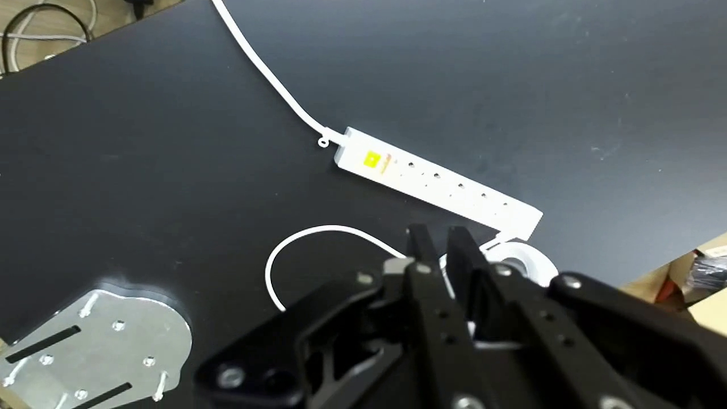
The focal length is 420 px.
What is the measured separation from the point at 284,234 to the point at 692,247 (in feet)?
2.478

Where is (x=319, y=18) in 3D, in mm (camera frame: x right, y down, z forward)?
(-55, -224, 495)

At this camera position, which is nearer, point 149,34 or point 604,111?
point 149,34

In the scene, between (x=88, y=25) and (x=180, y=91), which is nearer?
(x=180, y=91)

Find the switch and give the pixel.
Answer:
(372,158)

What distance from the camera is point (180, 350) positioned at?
1.941ft

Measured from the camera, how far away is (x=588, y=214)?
2.286ft

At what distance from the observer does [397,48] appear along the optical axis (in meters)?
0.529

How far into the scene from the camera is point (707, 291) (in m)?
1.760

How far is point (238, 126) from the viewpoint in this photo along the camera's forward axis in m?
0.517

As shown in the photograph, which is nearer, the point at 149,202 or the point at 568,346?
the point at 568,346

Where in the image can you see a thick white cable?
(267, 71)

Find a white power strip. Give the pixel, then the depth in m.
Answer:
[443, 180], 0.582 m

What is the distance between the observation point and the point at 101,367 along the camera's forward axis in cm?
56.7

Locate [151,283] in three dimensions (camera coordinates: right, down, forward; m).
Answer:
(-0.287, 0.103, 0.561)

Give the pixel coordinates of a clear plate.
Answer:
(102, 353)

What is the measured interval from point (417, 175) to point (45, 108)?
44.4cm

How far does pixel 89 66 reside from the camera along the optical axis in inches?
18.07

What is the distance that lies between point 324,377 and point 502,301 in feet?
0.164

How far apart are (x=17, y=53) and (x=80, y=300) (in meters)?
0.883

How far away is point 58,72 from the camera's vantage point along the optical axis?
0.454 metres
